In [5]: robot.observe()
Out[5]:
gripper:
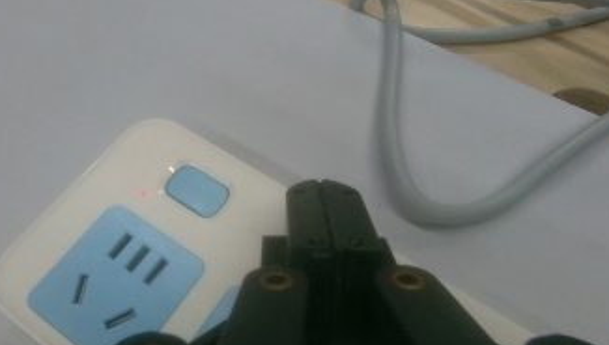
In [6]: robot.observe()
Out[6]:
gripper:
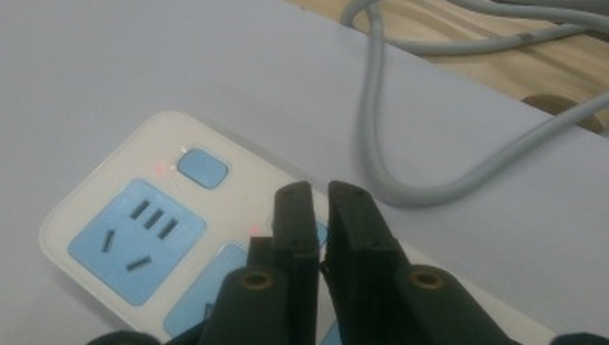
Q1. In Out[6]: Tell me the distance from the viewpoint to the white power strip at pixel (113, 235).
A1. The camera sees the white power strip at pixel (113, 235) at a depth of 130 millimeters.

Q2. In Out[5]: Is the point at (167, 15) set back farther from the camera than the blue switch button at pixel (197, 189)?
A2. yes

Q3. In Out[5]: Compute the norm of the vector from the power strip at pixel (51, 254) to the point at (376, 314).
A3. From the power strip at pixel (51, 254) to the point at (376, 314) it is 88 millimeters.

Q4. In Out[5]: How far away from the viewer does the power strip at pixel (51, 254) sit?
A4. The power strip at pixel (51, 254) sits 105 millimeters from the camera.

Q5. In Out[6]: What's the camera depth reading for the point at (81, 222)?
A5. The z-distance from the camera to the point at (81, 222) is 132 millimeters.

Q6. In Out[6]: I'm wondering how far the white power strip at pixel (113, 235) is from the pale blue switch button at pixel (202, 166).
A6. The real-world distance between the pale blue switch button at pixel (202, 166) and the white power strip at pixel (113, 235) is approximately 38 millimeters.

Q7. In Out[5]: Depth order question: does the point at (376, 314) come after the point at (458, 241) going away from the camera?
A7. no

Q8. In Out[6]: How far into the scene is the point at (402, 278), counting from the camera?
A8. The point at (402, 278) lies at roughly 70 millimeters from the camera.

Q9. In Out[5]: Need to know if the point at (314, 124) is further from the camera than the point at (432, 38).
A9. no

